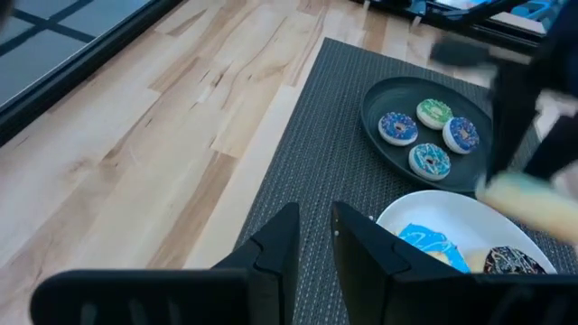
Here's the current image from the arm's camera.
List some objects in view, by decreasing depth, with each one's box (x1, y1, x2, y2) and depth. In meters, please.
black plate: [360, 77, 491, 194], 0.426 m
green donut: [418, 98, 452, 124], 0.399 m
blue frosted pastry: [443, 117, 480, 154], 0.375 m
blue frosted pastry: [378, 112, 418, 146], 0.371 m
dark gray placemat: [237, 39, 578, 324], 0.352 m
blue frosted pastry: [408, 144, 451, 181], 0.347 m
white plate: [377, 190, 556, 274], 0.313 m
blue frosted pastry: [398, 224, 470, 273], 0.266 m

